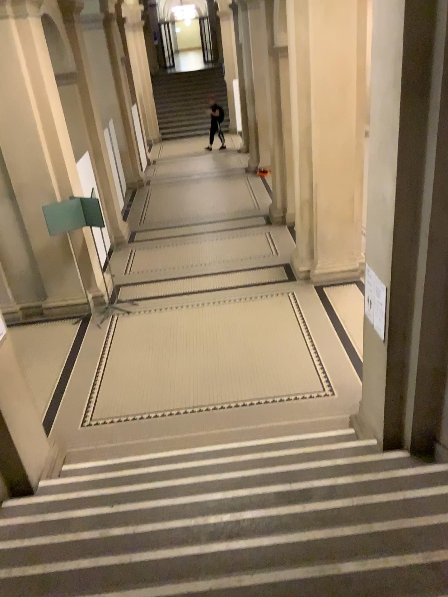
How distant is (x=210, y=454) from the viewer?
4480 mm

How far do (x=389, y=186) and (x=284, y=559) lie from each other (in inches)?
91.9

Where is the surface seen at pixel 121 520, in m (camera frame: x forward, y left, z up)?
(3.38, 0.69, -1.55)

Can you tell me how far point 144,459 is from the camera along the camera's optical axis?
4.52m

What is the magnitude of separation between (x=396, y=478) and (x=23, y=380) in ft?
9.99

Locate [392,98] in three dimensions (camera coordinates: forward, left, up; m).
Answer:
(2.97, -1.01, 1.16)

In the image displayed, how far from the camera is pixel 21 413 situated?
3947 millimetres

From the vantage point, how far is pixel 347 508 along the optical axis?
10.2ft

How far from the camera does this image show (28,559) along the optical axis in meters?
2.94

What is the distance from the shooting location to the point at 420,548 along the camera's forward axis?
2621 millimetres

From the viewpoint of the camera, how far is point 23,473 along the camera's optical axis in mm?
3977

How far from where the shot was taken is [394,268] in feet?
11.2

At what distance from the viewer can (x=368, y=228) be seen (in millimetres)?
3590

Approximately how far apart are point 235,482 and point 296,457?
0.68m

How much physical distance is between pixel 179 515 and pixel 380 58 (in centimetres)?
315

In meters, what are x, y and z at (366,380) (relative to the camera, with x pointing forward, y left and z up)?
(4.06, -1.17, -0.72)
